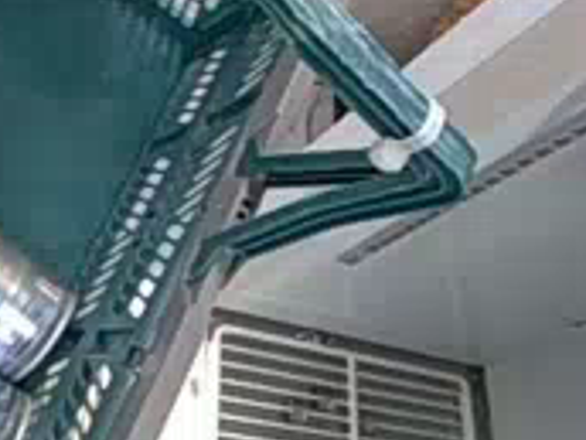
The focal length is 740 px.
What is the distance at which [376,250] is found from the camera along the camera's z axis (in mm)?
629

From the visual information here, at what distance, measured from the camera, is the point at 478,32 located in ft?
1.428

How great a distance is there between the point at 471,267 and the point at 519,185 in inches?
5.54

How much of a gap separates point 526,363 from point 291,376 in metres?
0.263

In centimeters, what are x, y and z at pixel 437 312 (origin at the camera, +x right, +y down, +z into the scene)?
(13.7, 8.9, 74.7)

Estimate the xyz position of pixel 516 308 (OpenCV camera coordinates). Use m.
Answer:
(0.207, 0.083, 0.737)

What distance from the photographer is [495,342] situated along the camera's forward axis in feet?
2.715

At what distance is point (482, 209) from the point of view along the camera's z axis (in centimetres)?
56.1

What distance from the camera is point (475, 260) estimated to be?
0.637 meters

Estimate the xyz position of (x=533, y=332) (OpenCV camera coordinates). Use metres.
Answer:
(0.241, 0.115, 0.799)

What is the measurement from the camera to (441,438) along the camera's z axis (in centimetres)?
85.9

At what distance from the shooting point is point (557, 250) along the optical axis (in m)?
0.623

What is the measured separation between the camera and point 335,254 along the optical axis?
0.637 m

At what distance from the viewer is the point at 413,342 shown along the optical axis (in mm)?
837

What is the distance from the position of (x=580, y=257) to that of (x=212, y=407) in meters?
0.352
